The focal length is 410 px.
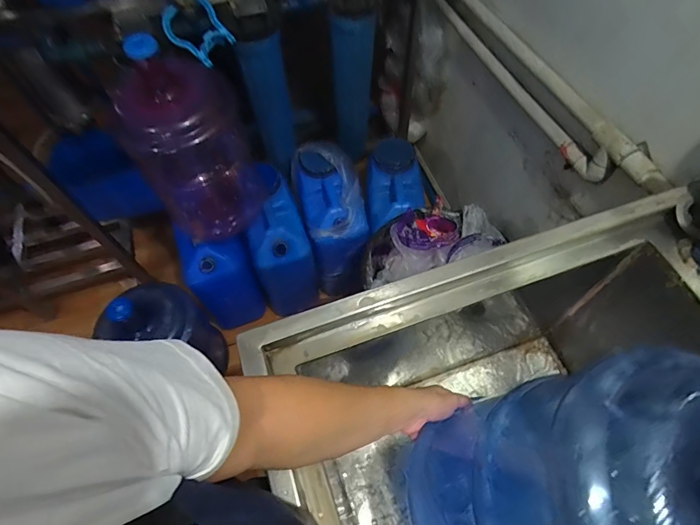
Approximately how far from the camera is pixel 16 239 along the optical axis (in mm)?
1463

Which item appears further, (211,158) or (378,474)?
(211,158)

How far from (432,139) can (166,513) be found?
5.578ft

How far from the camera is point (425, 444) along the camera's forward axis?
22.60 inches

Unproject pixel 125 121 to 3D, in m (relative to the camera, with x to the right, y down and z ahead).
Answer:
(-0.450, -0.282, 0.824)

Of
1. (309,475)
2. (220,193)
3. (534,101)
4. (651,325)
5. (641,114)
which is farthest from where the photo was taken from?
(220,193)

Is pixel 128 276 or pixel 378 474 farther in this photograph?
pixel 128 276

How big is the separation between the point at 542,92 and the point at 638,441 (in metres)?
0.912

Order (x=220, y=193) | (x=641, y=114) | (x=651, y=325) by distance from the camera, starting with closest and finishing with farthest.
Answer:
(x=651, y=325) < (x=641, y=114) < (x=220, y=193)

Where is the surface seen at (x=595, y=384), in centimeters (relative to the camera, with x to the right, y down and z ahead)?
(19.6, 9.7, 32.9)

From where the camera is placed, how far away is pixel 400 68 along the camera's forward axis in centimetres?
142.3

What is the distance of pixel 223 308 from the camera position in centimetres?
134.9

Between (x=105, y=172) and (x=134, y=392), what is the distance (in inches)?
52.20

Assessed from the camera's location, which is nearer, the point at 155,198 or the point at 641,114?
the point at 641,114

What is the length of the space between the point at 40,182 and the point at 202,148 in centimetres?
41.1

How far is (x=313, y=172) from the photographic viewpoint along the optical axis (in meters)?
1.272

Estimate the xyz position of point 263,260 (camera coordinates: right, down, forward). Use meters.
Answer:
(-0.238, -0.005, 1.132)

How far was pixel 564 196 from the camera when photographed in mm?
1018

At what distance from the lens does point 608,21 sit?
0.781 m

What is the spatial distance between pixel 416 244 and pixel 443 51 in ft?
2.532

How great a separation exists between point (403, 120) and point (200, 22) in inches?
35.67

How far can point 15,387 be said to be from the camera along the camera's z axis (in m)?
0.167

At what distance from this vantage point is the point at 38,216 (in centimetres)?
160.7
